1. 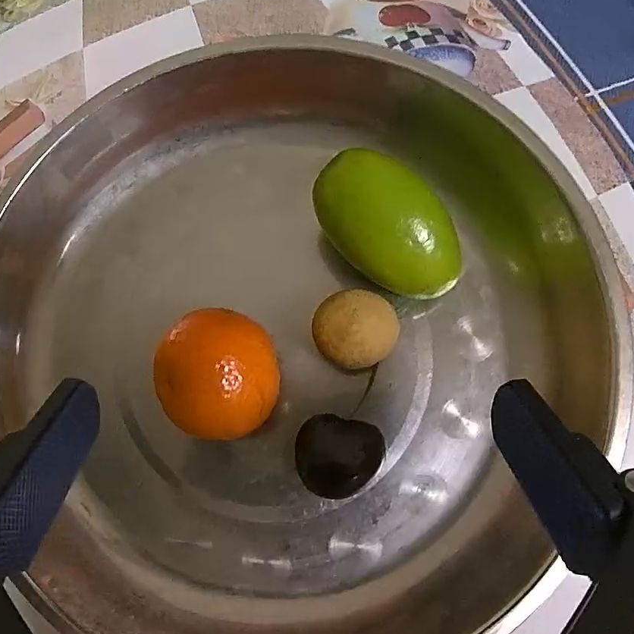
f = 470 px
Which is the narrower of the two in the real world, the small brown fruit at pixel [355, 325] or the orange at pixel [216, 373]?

the small brown fruit

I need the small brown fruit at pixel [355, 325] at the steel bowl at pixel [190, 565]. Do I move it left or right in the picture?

left

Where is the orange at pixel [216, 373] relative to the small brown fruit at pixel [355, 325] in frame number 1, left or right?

left

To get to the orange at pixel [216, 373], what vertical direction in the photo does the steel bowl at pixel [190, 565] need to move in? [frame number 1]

up

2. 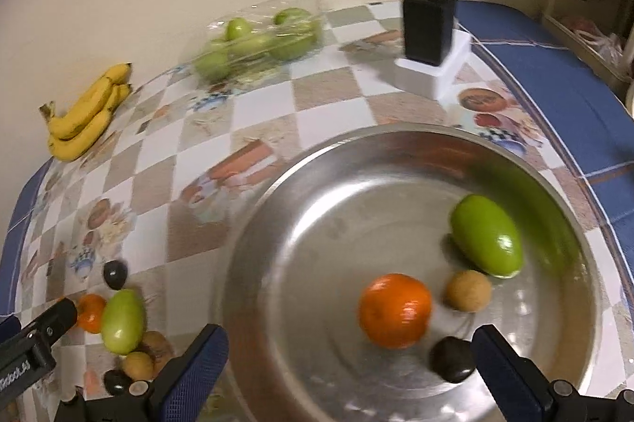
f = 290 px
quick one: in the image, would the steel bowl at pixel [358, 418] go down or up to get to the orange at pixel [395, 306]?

up

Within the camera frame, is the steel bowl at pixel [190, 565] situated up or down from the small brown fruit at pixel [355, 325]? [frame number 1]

down

